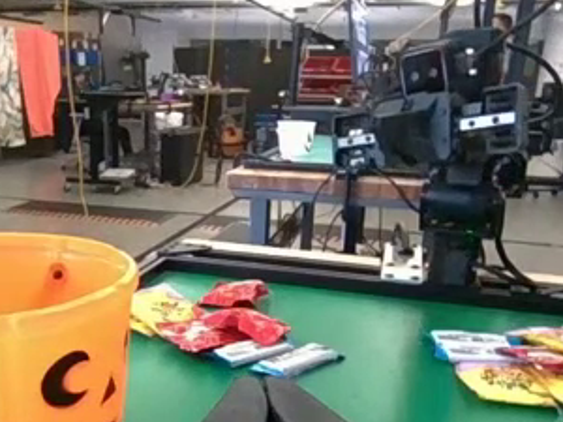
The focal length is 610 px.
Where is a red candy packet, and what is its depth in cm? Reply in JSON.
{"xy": [239, 297], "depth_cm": 69.0}
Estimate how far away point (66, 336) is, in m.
0.303
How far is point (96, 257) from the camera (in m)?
0.413
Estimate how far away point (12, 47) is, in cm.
479.7
